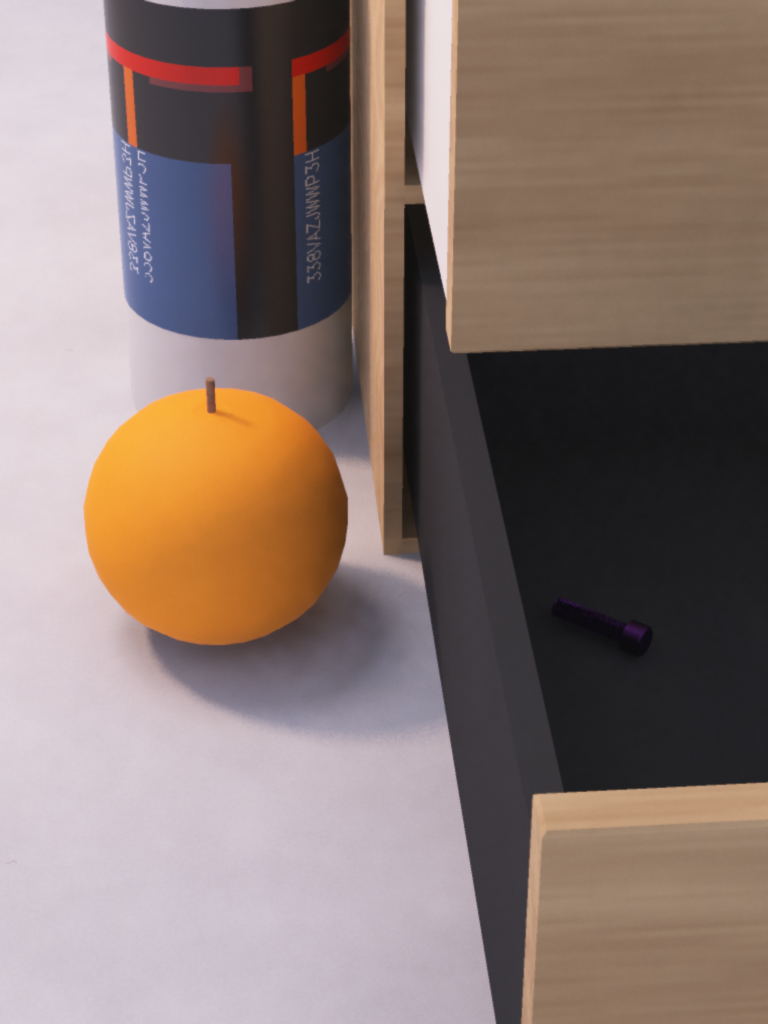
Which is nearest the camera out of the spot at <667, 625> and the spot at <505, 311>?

The spot at <505, 311>.

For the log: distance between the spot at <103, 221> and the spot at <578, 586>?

31.0 centimetres.

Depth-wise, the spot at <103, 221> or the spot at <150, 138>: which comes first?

The spot at <150, 138>.

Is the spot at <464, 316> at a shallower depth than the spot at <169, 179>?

Yes.

